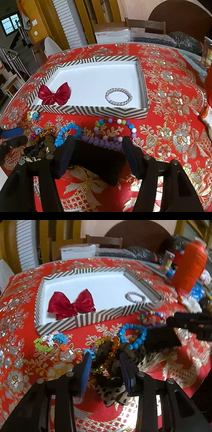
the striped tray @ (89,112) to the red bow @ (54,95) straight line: 13 centimetres
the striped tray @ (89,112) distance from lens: 20 centimetres
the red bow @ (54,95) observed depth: 25 centimetres
